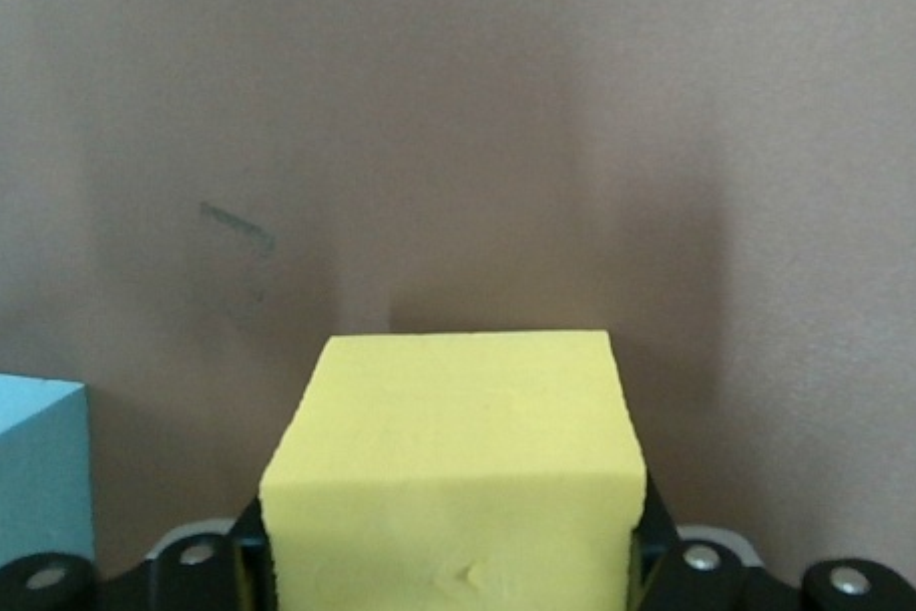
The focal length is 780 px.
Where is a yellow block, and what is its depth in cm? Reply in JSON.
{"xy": [452, 489], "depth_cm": 11.8}
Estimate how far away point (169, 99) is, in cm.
18.1
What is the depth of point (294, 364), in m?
0.187
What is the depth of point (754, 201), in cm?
16.7
